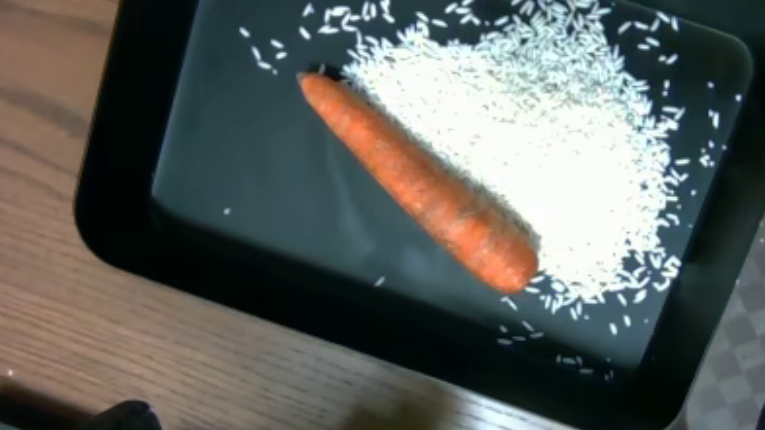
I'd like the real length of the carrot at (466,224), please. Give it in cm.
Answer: around 13.3 cm
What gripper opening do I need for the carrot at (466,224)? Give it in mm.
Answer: around 24 mm
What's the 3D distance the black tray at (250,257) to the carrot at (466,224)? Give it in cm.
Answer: around 11.2 cm
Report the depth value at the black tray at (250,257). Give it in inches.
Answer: around 12.0 in
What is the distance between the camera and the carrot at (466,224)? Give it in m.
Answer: around 0.266 m
